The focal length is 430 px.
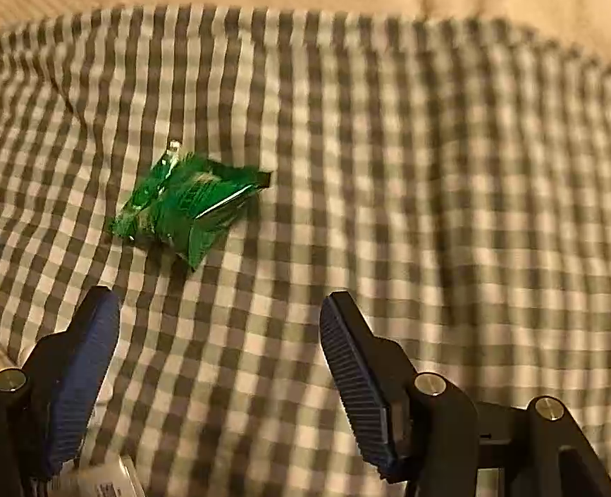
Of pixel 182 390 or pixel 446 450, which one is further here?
pixel 182 390

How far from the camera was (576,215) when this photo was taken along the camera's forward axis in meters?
0.205

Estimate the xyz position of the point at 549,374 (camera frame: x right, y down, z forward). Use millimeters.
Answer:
(119, 64, 180)

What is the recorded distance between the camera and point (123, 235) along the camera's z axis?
0.228 m

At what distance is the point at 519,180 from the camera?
0.210 m

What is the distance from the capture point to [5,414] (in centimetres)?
6.0

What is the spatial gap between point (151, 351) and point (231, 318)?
44 mm

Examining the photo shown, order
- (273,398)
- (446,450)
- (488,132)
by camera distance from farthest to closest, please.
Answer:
(488,132), (273,398), (446,450)

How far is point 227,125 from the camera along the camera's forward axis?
0.235 metres

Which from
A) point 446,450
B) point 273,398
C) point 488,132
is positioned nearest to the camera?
point 446,450

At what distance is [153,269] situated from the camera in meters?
0.220

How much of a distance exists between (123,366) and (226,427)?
62mm

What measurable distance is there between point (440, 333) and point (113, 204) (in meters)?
0.193

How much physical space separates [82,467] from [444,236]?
0.214 m

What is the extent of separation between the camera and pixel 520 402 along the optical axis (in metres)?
0.173

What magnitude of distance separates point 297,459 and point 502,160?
0.177 meters

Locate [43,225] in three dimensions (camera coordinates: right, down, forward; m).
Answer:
(-0.157, -0.010, 0.229)

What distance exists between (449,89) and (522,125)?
4.9 centimetres

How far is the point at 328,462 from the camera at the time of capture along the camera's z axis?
17.9cm

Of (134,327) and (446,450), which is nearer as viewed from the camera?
(446,450)

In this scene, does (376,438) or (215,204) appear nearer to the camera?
(376,438)

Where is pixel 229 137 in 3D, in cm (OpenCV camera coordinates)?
(-4.2, -6.2, 23.5)

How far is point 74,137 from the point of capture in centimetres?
25.3
